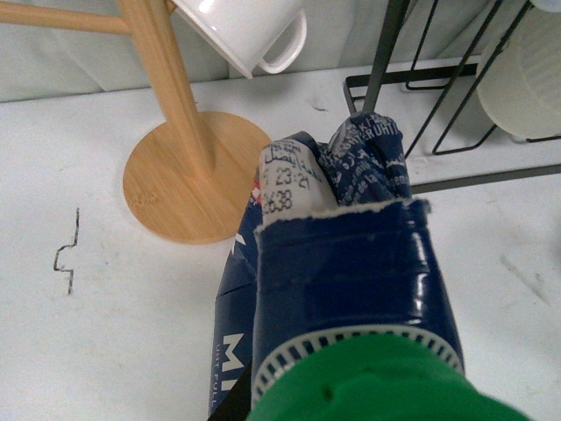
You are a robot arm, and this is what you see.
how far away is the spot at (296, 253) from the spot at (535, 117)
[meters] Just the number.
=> 0.234
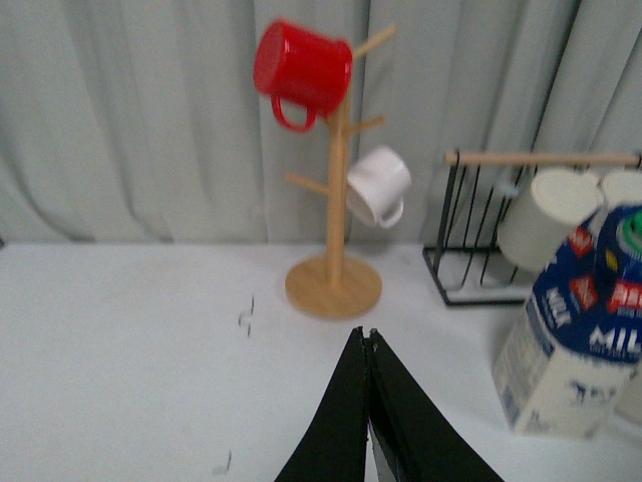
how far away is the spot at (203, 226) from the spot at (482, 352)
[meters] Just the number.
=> 0.410
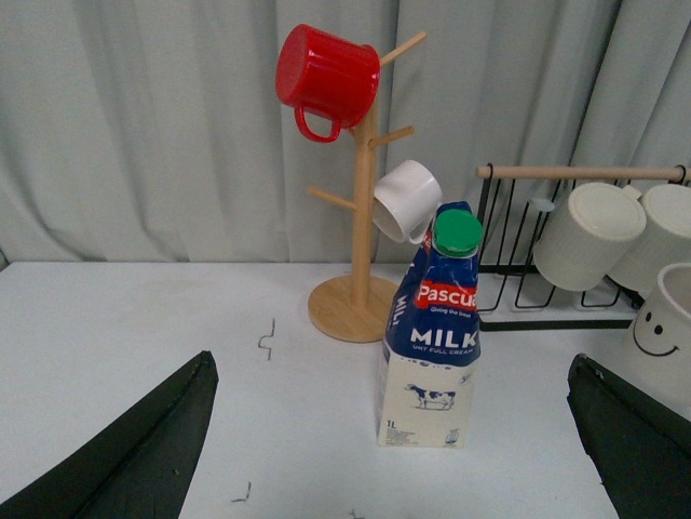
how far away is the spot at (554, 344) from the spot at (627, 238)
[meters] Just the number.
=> 0.146
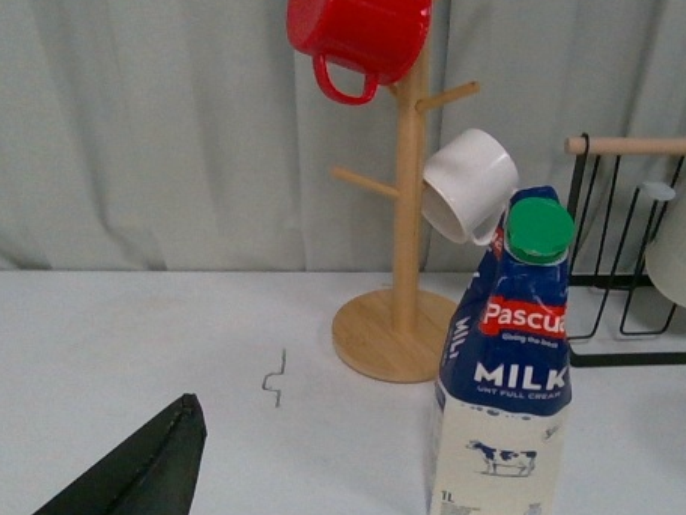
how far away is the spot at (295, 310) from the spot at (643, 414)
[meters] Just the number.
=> 0.312
